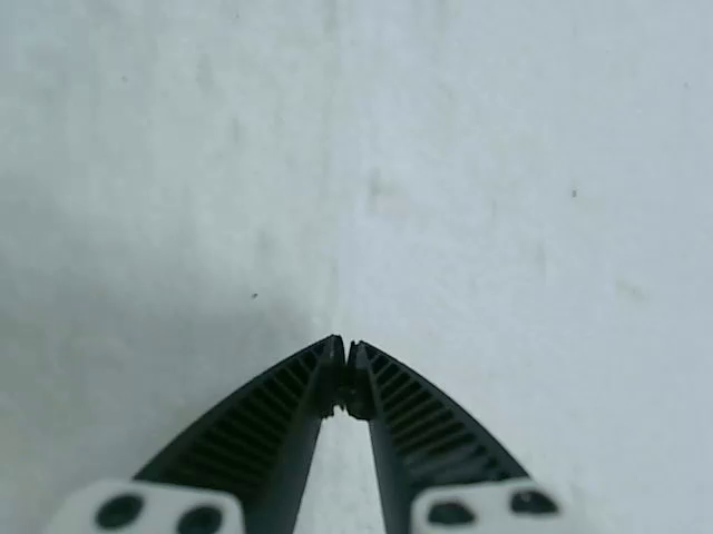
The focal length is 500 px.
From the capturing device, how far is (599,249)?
0.184 meters

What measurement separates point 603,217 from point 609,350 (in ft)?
0.161

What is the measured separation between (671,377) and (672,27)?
0.140 meters

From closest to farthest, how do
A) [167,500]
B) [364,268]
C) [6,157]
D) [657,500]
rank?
[167,500]
[6,157]
[364,268]
[657,500]

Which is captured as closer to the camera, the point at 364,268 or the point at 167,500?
the point at 167,500

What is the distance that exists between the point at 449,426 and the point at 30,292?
0.101 metres

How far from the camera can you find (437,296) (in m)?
0.159

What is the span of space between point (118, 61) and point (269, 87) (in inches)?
1.49

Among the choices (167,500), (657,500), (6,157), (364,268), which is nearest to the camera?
(167,500)

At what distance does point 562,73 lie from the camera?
0.591 feet

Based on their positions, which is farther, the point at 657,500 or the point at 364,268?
the point at 657,500

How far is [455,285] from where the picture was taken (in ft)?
0.529

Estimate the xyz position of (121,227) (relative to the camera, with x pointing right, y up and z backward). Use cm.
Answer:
(-6.2, 1.0, -12.7)

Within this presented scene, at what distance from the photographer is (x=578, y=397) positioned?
0.178 meters

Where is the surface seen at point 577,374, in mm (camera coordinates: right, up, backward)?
(74, -38, -178)

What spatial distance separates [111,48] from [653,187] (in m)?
0.189

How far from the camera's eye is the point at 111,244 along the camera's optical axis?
0.412 ft

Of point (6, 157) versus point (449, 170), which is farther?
point (449, 170)

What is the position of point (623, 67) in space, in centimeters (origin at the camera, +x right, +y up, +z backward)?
(9.7, 7.6, -19.1)

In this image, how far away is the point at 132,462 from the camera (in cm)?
12.6

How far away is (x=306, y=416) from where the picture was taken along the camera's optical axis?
0.333 ft

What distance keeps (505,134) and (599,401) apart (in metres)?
0.101

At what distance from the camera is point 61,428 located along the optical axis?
4.74 inches
